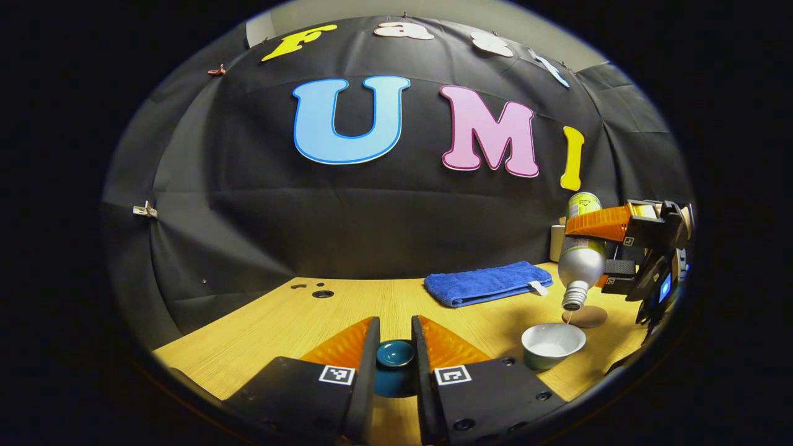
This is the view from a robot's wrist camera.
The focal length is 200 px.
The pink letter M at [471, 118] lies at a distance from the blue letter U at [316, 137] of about 17.0 inches.
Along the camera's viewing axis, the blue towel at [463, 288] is 15.8 inches out.
